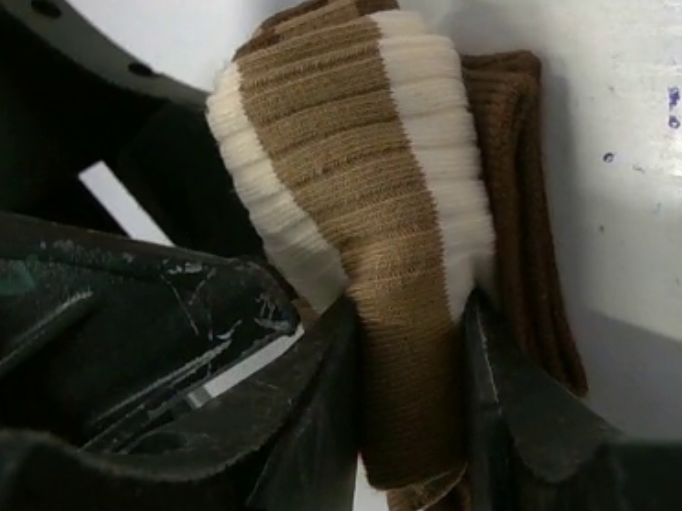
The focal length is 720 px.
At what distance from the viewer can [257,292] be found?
0.125m

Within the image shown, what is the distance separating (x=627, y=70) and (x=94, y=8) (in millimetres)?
340

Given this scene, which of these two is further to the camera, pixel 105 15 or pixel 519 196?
pixel 105 15

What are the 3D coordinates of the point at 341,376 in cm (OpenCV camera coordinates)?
(0.0, 1.9, 11.4)

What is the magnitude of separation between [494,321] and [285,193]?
0.136 feet

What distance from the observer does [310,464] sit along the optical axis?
0.091 m

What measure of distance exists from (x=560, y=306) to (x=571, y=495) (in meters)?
0.088

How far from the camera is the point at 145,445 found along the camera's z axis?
0.078 meters

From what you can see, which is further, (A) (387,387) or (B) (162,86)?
(B) (162,86)

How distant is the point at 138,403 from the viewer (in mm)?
138

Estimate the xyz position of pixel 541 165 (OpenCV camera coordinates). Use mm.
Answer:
(34, -15, 119)

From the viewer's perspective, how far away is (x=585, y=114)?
0.356 feet

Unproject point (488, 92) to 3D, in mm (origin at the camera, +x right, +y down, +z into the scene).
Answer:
(25, -28, 119)

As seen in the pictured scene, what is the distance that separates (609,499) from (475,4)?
10.7 centimetres

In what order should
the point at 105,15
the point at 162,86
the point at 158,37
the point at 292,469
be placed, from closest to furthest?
the point at 292,469 → the point at 162,86 → the point at 158,37 → the point at 105,15

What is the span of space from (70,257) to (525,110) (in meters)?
0.081

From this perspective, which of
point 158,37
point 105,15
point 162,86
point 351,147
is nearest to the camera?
point 351,147

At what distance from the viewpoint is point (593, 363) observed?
0.124m

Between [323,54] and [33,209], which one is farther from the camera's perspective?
[33,209]

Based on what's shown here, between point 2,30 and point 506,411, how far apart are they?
6.82 inches

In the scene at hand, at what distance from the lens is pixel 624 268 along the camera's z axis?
0.362ft

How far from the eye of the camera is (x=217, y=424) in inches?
3.36

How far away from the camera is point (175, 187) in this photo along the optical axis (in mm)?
198
